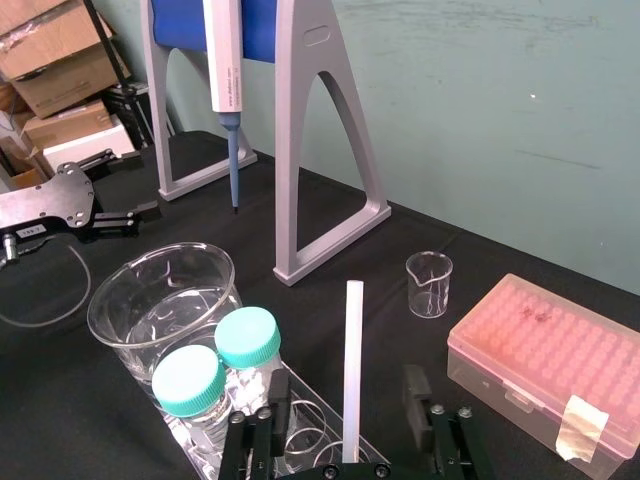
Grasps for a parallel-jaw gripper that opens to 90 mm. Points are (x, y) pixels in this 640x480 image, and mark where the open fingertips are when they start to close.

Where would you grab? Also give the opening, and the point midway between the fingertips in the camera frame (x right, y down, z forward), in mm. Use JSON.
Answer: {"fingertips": [[393, 288], [462, 293]], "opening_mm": 60, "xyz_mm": [93, 40, 355]}

